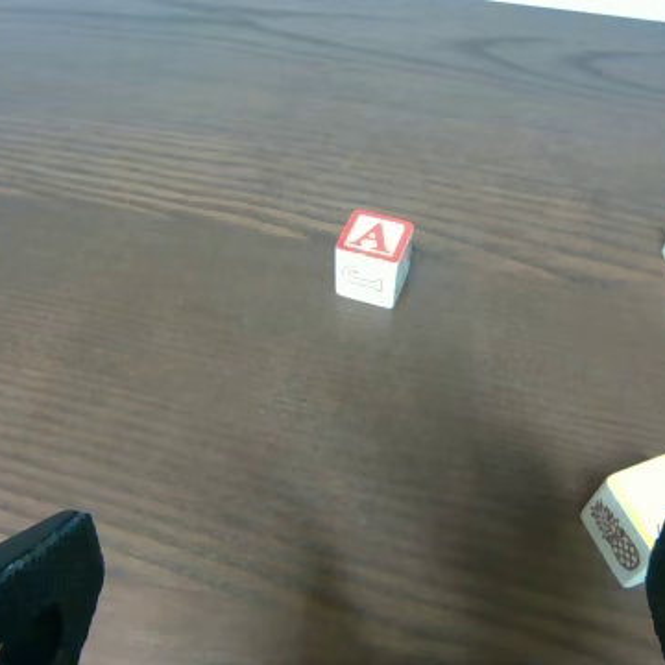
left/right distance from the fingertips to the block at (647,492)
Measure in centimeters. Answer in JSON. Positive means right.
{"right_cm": 9.3}

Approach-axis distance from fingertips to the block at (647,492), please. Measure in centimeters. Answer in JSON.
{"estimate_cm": 8.5}

